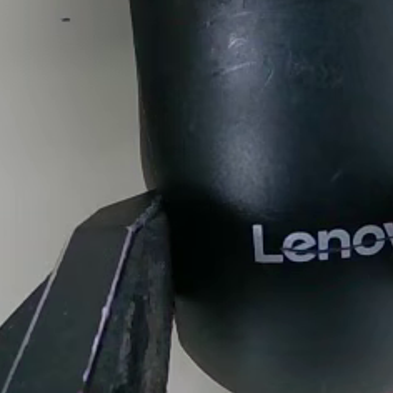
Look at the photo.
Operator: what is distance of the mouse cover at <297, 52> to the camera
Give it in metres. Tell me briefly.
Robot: The camera sees the mouse cover at <297, 52> at a depth of 0.085 m.
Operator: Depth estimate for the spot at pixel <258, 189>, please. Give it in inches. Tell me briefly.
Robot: The depth of the spot at pixel <258, 189> is 3.3 in.
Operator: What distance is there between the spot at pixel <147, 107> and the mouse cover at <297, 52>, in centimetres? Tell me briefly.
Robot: The spot at pixel <147, 107> and the mouse cover at <297, 52> are 2.5 cm apart.
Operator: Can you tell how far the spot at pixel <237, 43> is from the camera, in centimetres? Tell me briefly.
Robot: The distance from the camera to the spot at pixel <237, 43> is 8.7 cm.
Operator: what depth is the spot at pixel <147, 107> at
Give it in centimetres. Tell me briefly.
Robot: Seen from the camera, the spot at pixel <147, 107> lies at a depth of 9.8 cm.
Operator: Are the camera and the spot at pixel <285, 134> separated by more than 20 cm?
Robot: no
